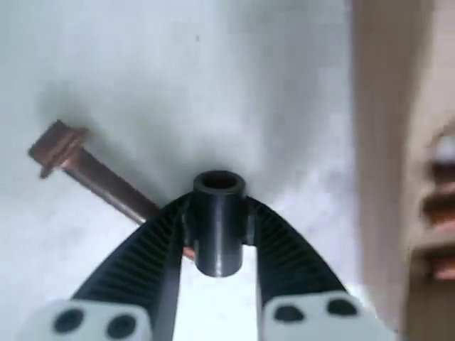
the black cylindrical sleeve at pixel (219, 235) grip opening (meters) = 0.022
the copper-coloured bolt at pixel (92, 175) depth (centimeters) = 12.0
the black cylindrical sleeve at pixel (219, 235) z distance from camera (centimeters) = 12.1
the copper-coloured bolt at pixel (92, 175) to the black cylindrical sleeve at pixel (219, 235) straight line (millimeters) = 53
